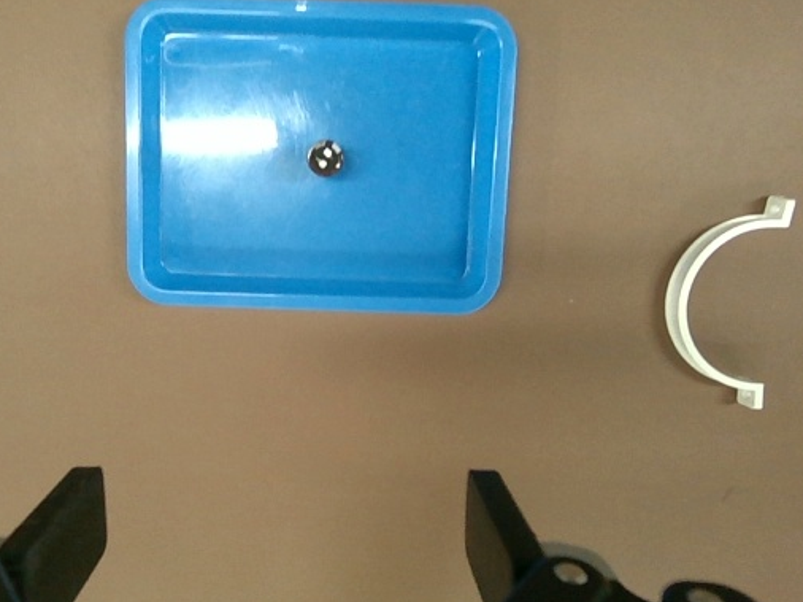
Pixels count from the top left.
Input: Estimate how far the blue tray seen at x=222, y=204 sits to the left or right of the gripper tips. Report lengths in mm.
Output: Best guess: 83 millimeters left.
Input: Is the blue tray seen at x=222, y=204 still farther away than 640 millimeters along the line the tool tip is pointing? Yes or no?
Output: no
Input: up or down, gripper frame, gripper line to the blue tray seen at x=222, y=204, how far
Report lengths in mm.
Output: 89 millimeters up relative to the gripper axis.
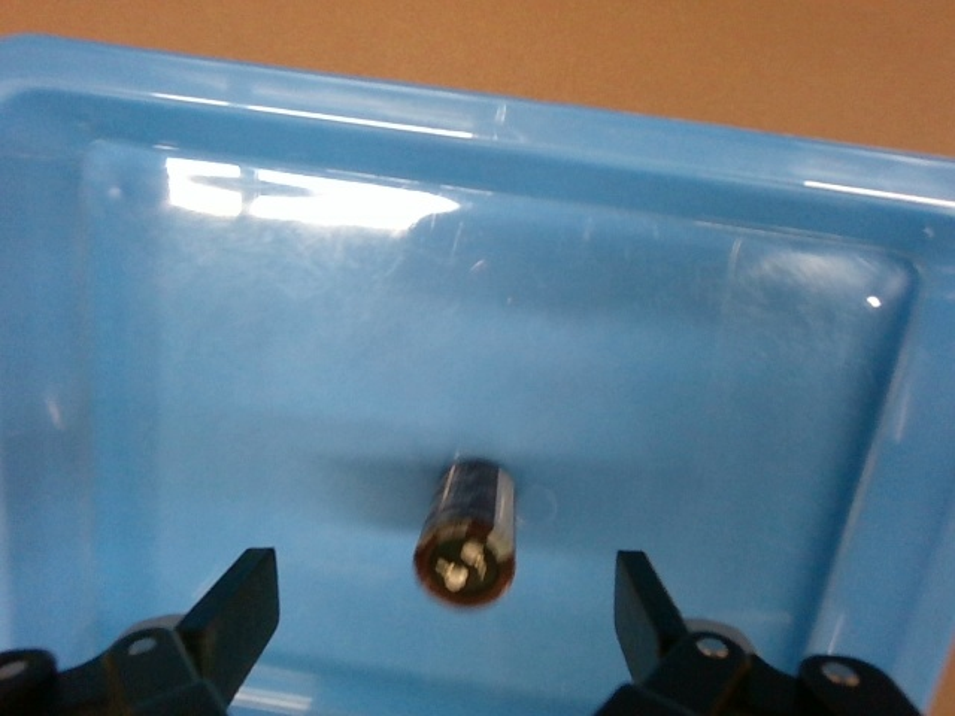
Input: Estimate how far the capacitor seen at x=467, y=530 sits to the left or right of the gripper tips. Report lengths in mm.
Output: Best guess: 6 millimeters right.
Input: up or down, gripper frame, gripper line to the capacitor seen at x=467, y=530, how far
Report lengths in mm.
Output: 15 millimeters up relative to the gripper axis.
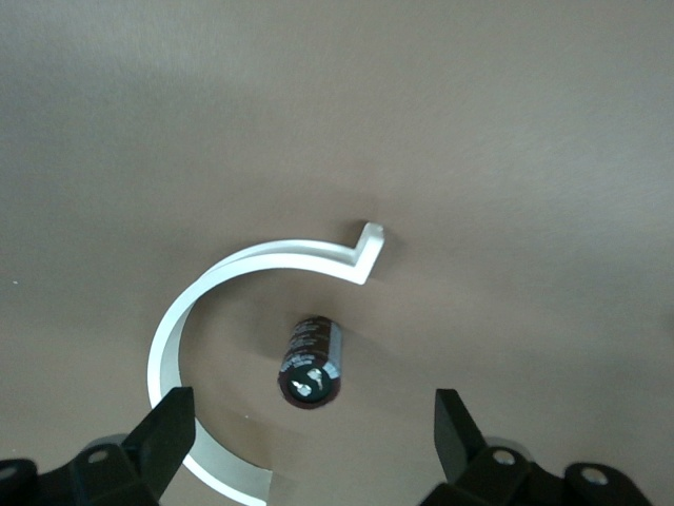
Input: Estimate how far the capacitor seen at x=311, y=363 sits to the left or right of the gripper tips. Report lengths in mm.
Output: Best guess: 3 millimeters left.
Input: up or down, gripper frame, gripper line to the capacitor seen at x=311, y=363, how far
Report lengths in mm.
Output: 13 millimeters up relative to the gripper axis.
